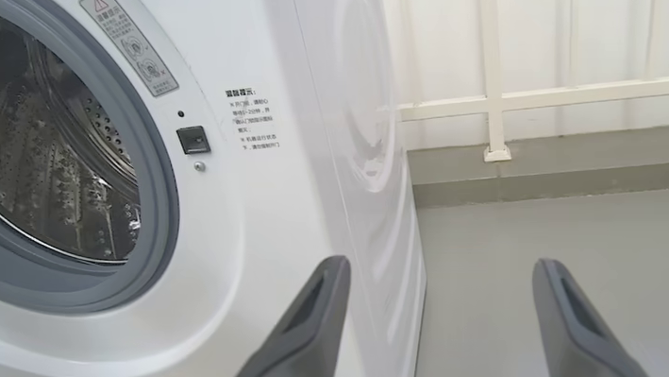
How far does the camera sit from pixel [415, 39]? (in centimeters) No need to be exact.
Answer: 110 centimeters
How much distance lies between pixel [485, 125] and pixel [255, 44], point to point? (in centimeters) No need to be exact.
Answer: 96 centimeters
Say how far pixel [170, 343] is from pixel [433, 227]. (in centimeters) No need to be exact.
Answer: 71 centimeters
